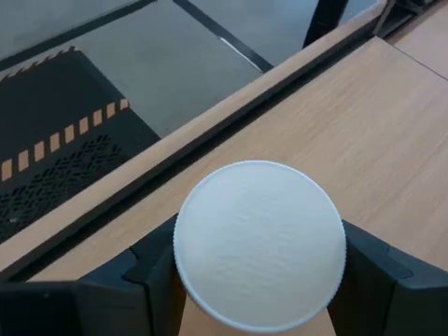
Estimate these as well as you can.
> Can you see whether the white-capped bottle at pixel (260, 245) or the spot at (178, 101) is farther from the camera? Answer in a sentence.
Of the pair the white-capped bottle at pixel (260, 245) and the spot at (178, 101), the one farther out is the spot at (178, 101).
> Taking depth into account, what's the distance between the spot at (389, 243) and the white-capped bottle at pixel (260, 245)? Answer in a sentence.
The Euclidean distance from the spot at (389, 243) to the white-capped bottle at pixel (260, 245) measures 0.109 meters.
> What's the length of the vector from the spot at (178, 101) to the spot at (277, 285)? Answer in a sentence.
As the crow flies, the spot at (178, 101) to the spot at (277, 285) is 1.372 meters.
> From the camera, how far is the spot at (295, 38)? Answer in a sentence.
In camera coordinates, the spot at (295, 38) has a depth of 1.655 meters.
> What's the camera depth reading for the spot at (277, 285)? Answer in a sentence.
The camera sees the spot at (277, 285) at a depth of 0.073 meters.
